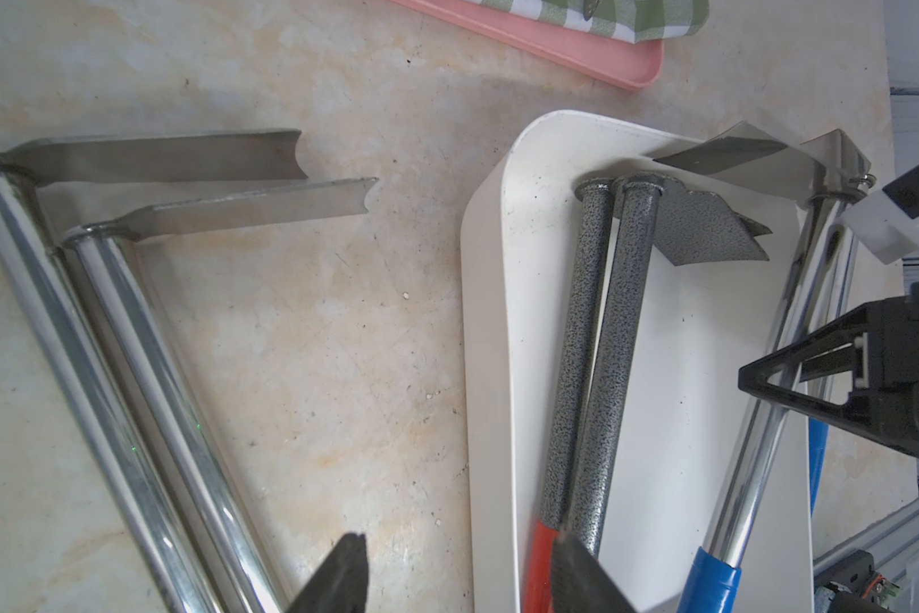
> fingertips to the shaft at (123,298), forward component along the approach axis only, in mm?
97
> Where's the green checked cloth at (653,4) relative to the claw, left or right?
right
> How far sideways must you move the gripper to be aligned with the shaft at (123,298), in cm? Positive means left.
14.6
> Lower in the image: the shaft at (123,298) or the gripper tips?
The gripper tips.
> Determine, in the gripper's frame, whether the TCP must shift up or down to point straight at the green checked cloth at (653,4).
up
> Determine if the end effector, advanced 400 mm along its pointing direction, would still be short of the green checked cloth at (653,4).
Nope.
